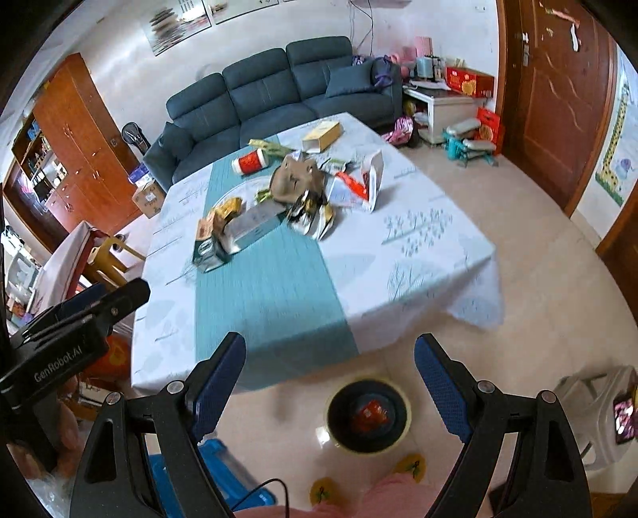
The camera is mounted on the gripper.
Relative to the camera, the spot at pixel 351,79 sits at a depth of 170 centimeters.
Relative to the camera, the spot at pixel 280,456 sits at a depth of 82 centimeters.
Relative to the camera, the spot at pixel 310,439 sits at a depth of 84 centimeters.
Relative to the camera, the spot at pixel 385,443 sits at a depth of 65 centimeters.
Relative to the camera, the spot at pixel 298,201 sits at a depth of 46 centimeters.
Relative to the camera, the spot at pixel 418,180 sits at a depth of 50 centimeters.
